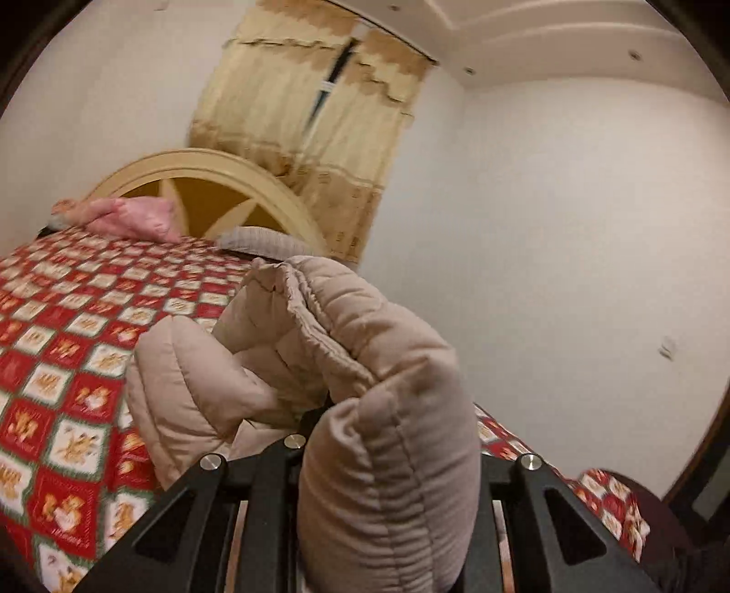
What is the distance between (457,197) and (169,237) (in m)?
1.892

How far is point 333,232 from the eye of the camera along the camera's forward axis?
6.191ft

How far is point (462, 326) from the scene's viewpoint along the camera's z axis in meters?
1.736

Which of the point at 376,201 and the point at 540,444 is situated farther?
the point at 376,201

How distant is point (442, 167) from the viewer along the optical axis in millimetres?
2039

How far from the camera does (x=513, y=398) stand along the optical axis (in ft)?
4.434

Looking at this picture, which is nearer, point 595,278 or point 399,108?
point 595,278

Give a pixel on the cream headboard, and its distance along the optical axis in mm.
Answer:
[219,182], 1390 mm

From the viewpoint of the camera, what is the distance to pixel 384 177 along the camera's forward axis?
185.9 centimetres

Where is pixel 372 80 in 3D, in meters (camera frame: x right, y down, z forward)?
(0.037, -1.684, 1.516)

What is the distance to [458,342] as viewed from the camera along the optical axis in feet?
5.739

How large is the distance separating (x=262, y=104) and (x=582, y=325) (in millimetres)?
2220

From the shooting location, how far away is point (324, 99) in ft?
4.797

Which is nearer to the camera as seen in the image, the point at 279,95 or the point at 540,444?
the point at 540,444

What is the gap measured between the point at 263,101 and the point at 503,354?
2.140 metres

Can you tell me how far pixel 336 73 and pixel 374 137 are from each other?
1.903 ft

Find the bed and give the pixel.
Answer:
[68, 365]

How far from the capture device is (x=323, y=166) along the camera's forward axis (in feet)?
5.535

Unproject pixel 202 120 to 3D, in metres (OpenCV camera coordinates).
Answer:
(-0.999, -1.174, 1.185)
